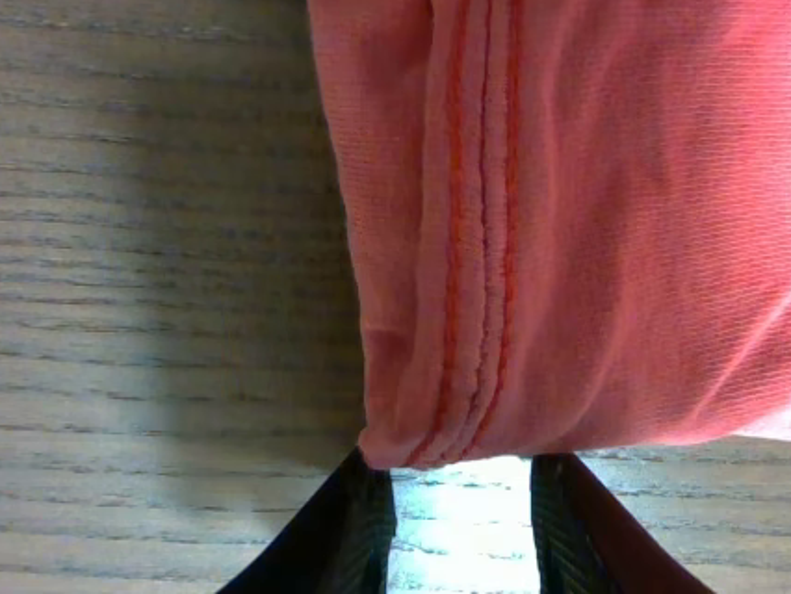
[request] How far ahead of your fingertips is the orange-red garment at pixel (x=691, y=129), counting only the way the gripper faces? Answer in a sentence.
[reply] The axial distance from the jaws to the orange-red garment is 0.4in.
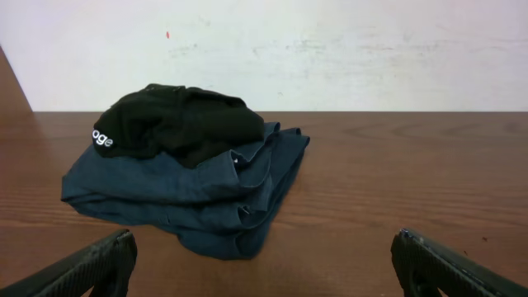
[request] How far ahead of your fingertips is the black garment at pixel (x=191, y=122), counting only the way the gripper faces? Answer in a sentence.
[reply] The axial distance from the jaws to the black garment at pixel (x=191, y=122) is 9.1in.
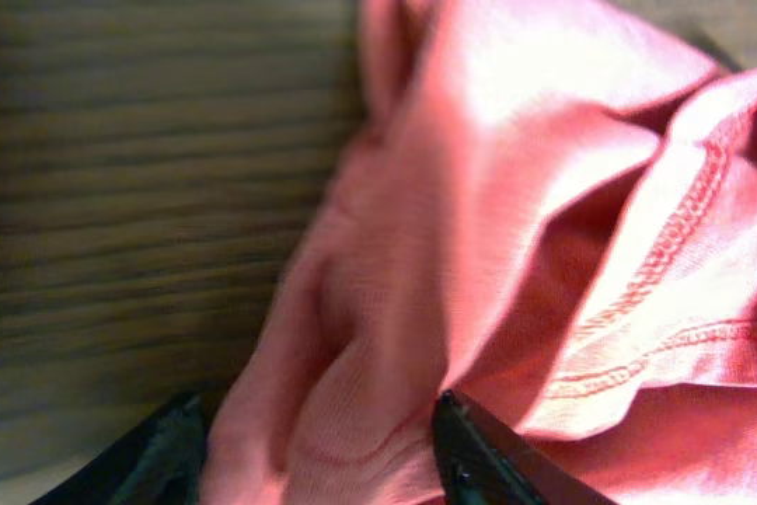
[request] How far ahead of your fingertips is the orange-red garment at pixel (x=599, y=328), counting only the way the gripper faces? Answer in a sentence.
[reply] The axial distance from the jaws to the orange-red garment is 0.5in.
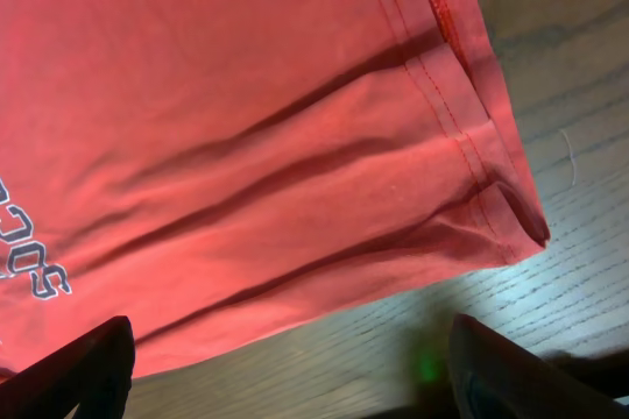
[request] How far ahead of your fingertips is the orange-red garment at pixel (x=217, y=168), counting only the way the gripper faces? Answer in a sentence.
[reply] The axial distance from the jaws to the orange-red garment is 6.0in.
